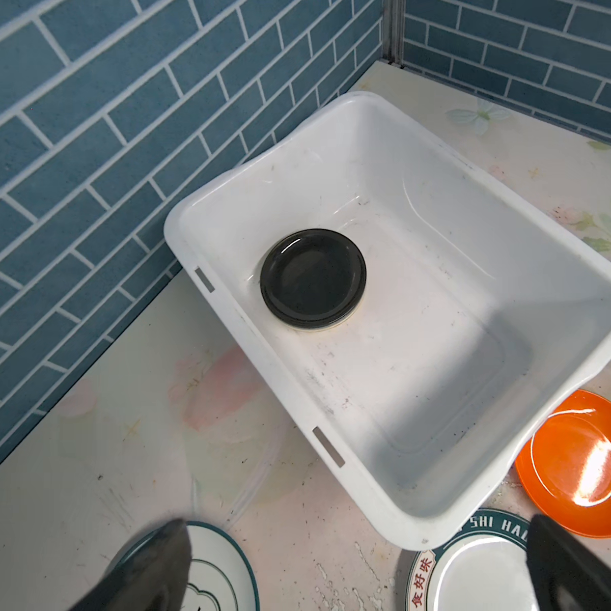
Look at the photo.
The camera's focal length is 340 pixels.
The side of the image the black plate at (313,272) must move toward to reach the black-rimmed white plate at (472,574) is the right.
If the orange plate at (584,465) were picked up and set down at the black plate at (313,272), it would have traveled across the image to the left.
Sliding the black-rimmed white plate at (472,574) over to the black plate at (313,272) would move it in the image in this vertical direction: up.
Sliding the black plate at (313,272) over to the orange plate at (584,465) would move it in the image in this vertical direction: down.
